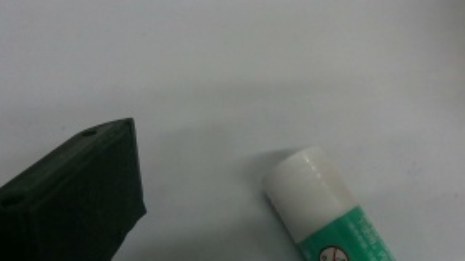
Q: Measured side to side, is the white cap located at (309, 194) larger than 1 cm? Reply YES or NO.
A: YES.
